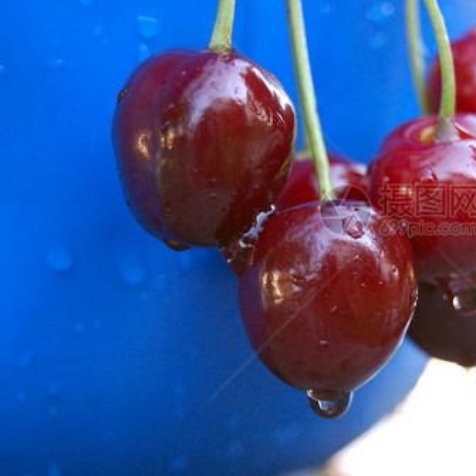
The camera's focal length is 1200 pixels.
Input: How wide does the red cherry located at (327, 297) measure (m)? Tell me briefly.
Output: 0.019 meters
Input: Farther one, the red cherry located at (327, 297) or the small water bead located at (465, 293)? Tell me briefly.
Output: The small water bead is farther.
